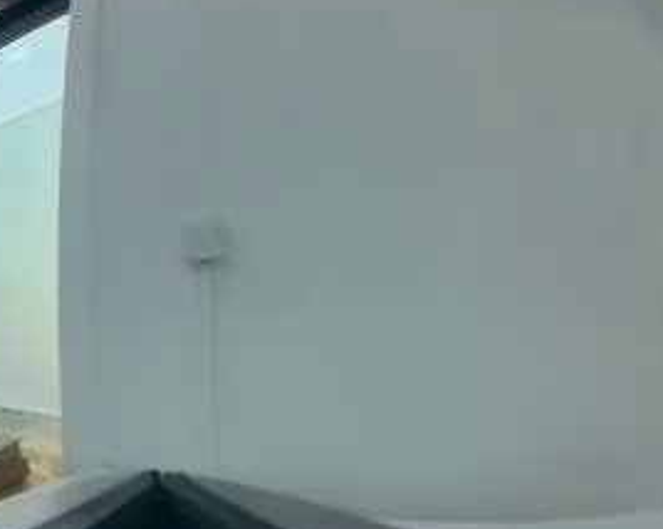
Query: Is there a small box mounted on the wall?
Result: Yes, there is.
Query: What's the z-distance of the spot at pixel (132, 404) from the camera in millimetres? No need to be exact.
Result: 662 mm from the camera.
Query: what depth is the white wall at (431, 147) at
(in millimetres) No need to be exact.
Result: It's roughly 734 mm from the lens.
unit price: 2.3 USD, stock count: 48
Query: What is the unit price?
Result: The unit price is 2.3 USD.
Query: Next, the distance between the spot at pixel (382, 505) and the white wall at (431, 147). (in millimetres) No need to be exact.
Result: 653 mm or so.
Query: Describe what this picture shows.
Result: A plain pale wall with a small white box and a thin vertical strip running down from it, with a brighter area at the left edge and dark gripper parts at the bottom.
